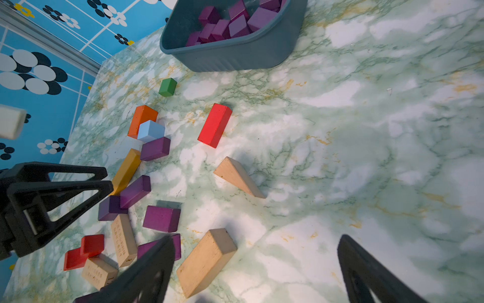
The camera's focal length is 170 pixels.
With one ping from a sonar on the camera, would it pick up the echo off the tan block at pixel (200, 267) after the one off the purple bar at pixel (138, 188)?
[a] no [b] yes
a
Should a planner that only sees the left half of the picture be able to grasp the purple bar?
[a] yes [b] no
a
To close the gap between the red block at pixel (219, 116) and the purple bar by moving only the purple bar, which way should the arm slide it in the image, left or right?
[a] left [b] right
b
To nudge the purple brick at pixel (162, 218) with the gripper, which way should the gripper head, right or left, from the camera's view?
[a] right [b] left
b
After applying np.flipud to the image, which would appear higher, the red block at pixel (219, 116) or the purple bar?
[a] the red block [b] the purple bar
b
If the robot was trying to centre the purple brick at pixel (162, 218), did its aim overshoot to the left?
[a] yes [b] no
b
